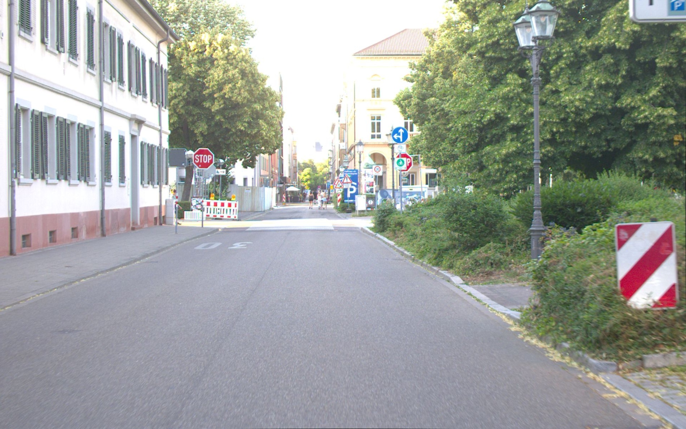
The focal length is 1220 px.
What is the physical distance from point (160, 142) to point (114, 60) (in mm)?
11180

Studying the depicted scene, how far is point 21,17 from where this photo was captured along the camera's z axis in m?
26.7

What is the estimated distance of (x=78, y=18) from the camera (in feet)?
109

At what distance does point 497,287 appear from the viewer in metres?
19.2

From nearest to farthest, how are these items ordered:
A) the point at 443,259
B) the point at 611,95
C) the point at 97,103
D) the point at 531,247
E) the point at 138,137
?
the point at 531,247, the point at 443,259, the point at 97,103, the point at 611,95, the point at 138,137

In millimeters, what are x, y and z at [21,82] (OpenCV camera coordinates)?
(-6961, -2763, 26682)

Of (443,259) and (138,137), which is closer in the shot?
(443,259)

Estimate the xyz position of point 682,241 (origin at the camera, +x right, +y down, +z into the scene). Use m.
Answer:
(3.57, 0.32, 12.78)

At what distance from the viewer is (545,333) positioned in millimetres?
12765

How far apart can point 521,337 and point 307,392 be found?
14.2ft

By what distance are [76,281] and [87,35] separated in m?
15.1

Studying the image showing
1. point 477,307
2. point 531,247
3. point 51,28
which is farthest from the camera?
point 51,28

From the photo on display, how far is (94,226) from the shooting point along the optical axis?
35391mm

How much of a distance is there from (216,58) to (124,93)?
30.0 m

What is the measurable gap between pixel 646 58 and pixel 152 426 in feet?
116

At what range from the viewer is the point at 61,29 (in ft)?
103

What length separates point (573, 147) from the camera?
135ft

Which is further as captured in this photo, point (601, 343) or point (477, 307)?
point (477, 307)

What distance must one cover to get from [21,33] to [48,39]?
2.71 metres

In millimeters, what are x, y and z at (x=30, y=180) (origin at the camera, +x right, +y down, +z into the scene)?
(-6996, -664, 27628)

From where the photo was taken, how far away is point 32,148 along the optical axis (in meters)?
28.7

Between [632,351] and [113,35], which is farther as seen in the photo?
[113,35]

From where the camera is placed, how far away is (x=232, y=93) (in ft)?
224
